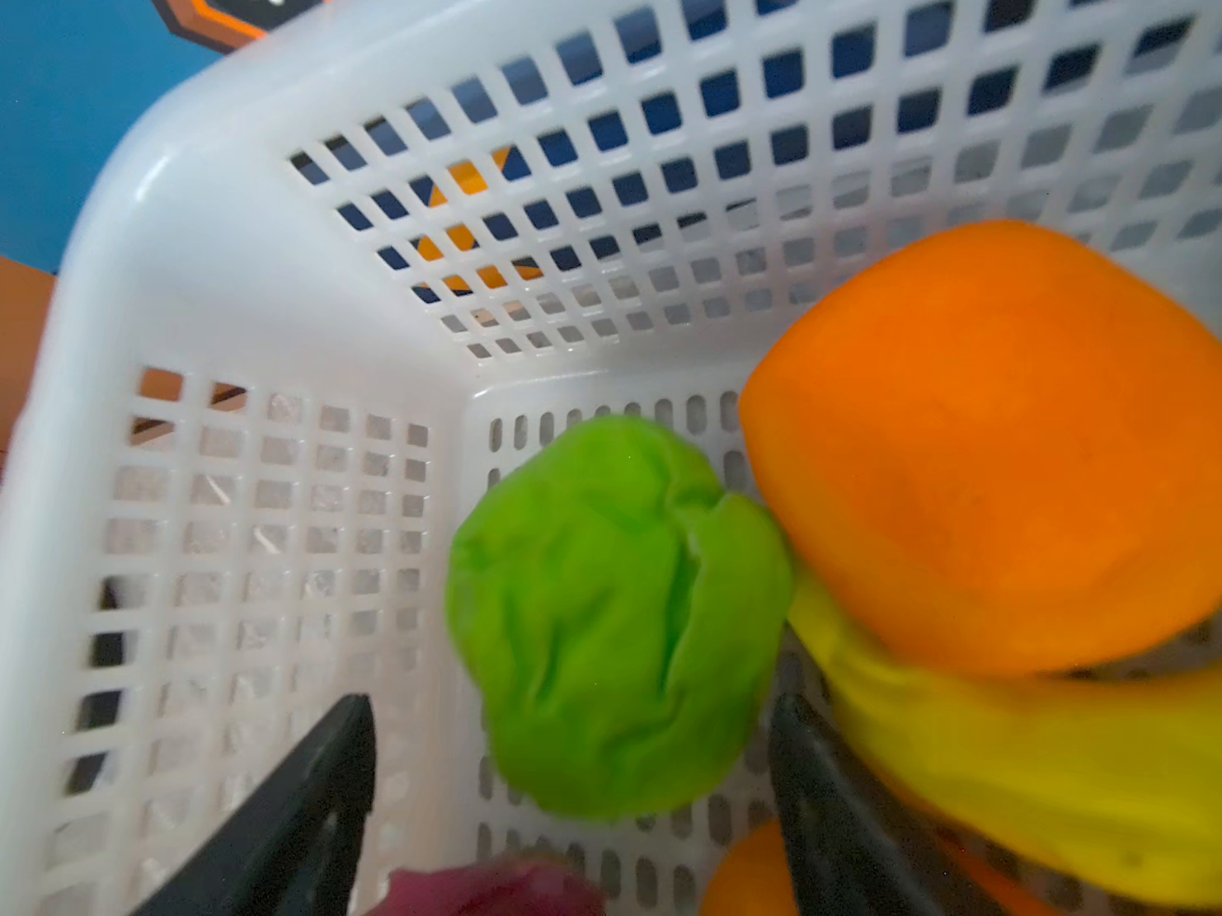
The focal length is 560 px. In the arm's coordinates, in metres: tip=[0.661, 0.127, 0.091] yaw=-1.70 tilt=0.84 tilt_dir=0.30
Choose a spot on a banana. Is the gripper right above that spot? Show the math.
Banana: pixel (1196, 790)
Spot straight below the gripper: (565, 722)
Error right in the image ~ 0.091 m
Error up in the image ~ -0.006 m
Image right, in the arm's axes = (cos(yaw), sin(yaw)) = (cos(-1.70), sin(-1.70)) = (-0.129, -0.992)
Image up, in the arm's axes = (-sin(yaw), cos(yaw)) = (0.992, -0.129)
Move = error right * image right + error up * image up = 0.091 * (-0.129, -0.992) + (-0.006) * (0.992, -0.129) = (-0.018, -0.089) m
Goal = tip + move = (0.661, 0.127) + (-0.018, -0.089) = (0.643, 0.038) m
Distance to move = sqrt((-0.018)**2 + (-0.089)**2) = 0.091 m
Lined up (within 0.02 m)? 0.091 >= 0.02, so no
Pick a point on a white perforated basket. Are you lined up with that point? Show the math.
White perforated basket: pixel (750, 103)
Spot straight below the gripper: (565, 722)
Error right in the image ~ 0.041 m
Error up in the image ~ 0.098 m
Image right, in the arm's axes = (cos(yaw), sin(yaw)) = (cos(-1.70), sin(-1.70)) = (-0.129, -0.992)
Image up, in the arm's axes = (-sin(yaw), cos(yaw)) = (0.992, -0.129)
Move = error right * image right + error up * image up = 0.041 * (-0.129, -0.992) + 0.098 * (0.992, -0.129) = (0.092, -0.053) m
Goal = tip + move = (0.661, 0.127) + (0.092, -0.053) = (0.753, 0.074) m
Distance to move = sqrt(0.092**2 + (-0.053)**2) = 0.106 m
Lined up (within 0.02 m)? 0.106 >= 0.02, so no
